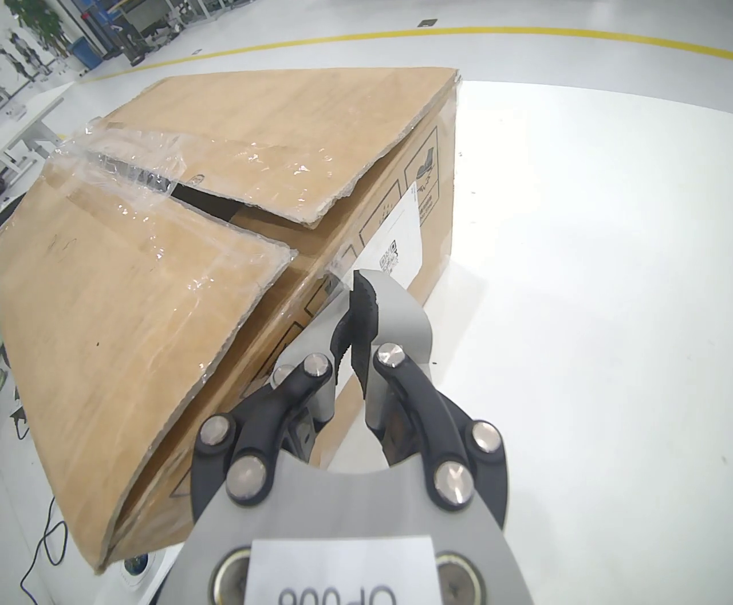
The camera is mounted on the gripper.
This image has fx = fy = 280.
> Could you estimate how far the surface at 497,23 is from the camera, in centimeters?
about 155.4cm
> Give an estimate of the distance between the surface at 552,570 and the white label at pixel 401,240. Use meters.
about 0.222m
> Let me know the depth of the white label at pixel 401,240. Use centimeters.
about 15.5cm
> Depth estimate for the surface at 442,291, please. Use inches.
about 9.8in
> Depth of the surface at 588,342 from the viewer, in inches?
about 7.9in
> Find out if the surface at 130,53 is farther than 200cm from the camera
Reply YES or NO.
YES
